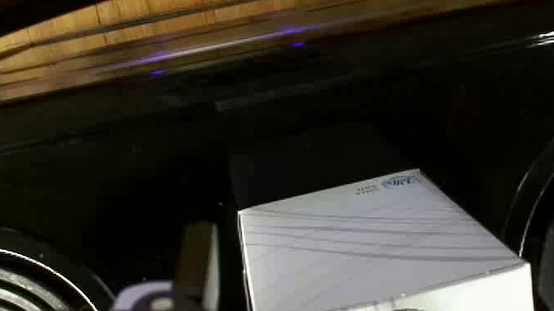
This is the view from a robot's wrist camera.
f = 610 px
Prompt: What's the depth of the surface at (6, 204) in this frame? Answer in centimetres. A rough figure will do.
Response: 34

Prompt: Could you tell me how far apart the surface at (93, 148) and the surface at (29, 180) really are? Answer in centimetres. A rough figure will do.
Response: 4

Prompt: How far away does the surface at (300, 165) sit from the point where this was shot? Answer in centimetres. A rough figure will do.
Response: 35

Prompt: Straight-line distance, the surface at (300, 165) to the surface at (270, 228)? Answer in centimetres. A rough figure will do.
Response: 5

